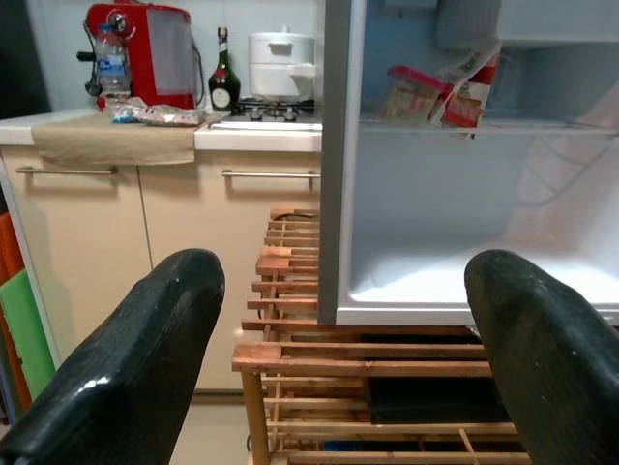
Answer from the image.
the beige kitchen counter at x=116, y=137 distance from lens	797 mm.
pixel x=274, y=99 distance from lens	1050 mm.
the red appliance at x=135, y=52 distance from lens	1019 mm.
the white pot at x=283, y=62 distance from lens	1008 mm.
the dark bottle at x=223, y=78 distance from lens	1140 mm.
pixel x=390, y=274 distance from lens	521 mm.
